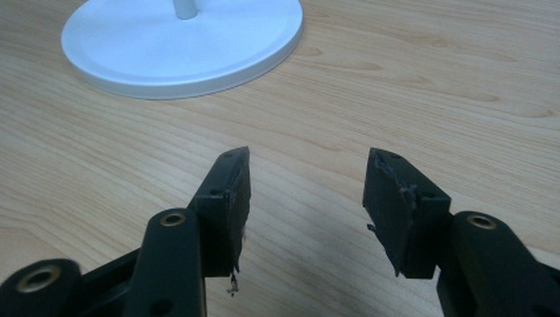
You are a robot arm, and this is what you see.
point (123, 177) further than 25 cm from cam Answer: No
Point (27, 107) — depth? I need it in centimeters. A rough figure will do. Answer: 20 cm
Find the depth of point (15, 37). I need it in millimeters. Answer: 258 mm
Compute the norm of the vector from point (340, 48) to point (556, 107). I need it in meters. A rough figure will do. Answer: 0.16 m
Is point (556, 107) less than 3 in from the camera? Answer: No
